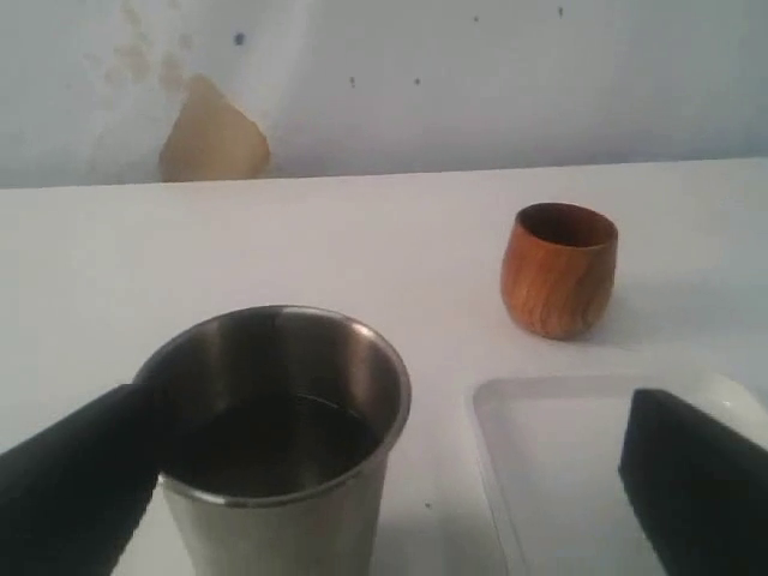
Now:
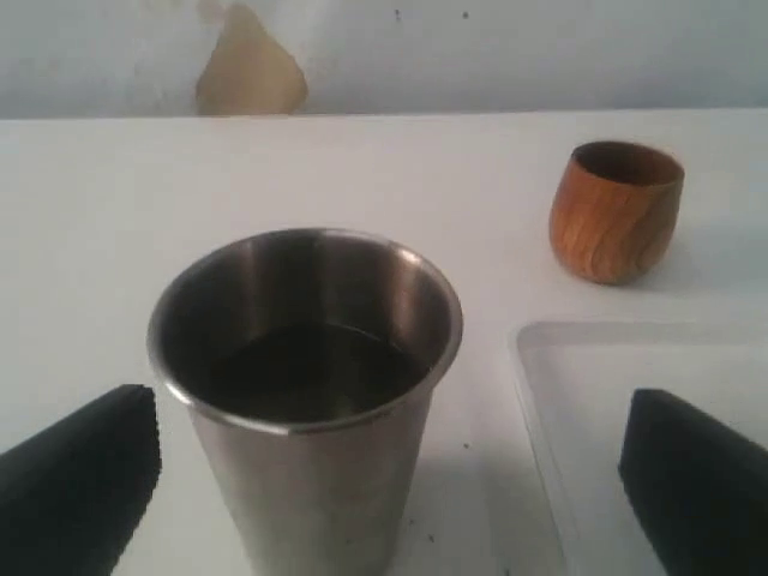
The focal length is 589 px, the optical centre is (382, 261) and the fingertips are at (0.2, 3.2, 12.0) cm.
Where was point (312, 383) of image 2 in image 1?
[280, 455]
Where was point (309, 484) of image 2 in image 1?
[276, 554]
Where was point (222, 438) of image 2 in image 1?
[193, 513]
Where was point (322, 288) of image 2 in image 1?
[284, 362]
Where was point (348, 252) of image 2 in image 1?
[307, 328]
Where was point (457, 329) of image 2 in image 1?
[406, 399]
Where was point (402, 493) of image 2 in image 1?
[365, 559]
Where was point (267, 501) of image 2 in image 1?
[238, 572]
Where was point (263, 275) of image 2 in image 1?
[229, 352]
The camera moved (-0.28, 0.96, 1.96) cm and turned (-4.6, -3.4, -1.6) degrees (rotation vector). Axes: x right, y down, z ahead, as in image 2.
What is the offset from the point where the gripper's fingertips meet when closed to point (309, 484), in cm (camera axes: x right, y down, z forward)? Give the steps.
Match in image 1: (276, 554)
Lens distortion: small
Without the rotation = (276, 554) rotated by (4.6, 3.4, 1.6) degrees = (308, 492)
Shift in y = 492 - 484 = 8 px, too small to triangulate
Estimated depth ~ 16.2 cm
Right of the camera = (x - centre x) * depth / focal length = (309 - 382) * 16.2 / 589 = -2.0 cm
Down from the camera = (y - centre y) * depth / focal length = (484 - 261) * 16.2 / 589 = 6.1 cm
From the fingertips = (right, down, depth) - fingertips = (-2.0, 6.1, 16.2) - (0.2, 3.2, 12.0) = (-2.2, 2.9, 4.2) cm
Would closing now pinch that exact spot? no
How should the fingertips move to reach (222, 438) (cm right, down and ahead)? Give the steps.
Match in image 1: (193, 513)
Lens distortion: small, but the point shifts too little to triangulate reliably
Estimated depth ~ 15.4 cm
Right of the camera = (x - centre x) * depth / focal length = (222 - 382) * 15.4 / 589 = -4.2 cm
Down from the camera = (y - centre y) * depth / focal length = (438 - 261) * 15.4 / 589 = 4.6 cm
From the fingertips = (right, down, depth) - fingertips = (-4.2, 4.6, 15.4) - (0.2, 3.2, 12.0) = (-4.4, 1.4, 3.4) cm
Would closing now pinch that exact spot? no
